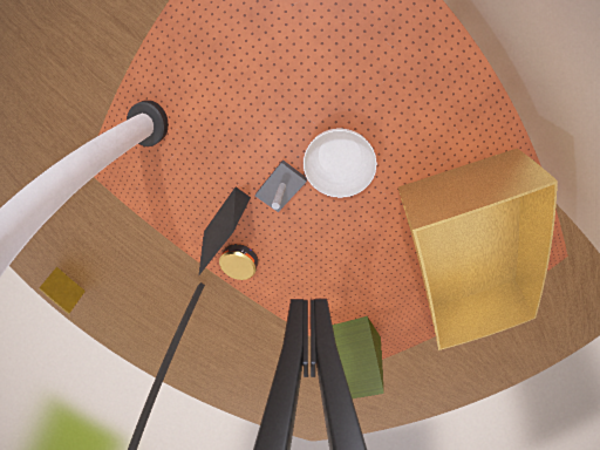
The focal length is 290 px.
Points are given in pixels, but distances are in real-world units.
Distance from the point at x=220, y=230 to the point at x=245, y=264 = 122 millimetres
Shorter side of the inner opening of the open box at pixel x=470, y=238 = 243 millimetres
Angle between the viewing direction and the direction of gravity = 36 deg
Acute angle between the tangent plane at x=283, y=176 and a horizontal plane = 0 deg
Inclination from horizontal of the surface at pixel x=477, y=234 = 0 deg
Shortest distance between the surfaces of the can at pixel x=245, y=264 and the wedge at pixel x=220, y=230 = 24 millimetres
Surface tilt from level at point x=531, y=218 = 90 deg
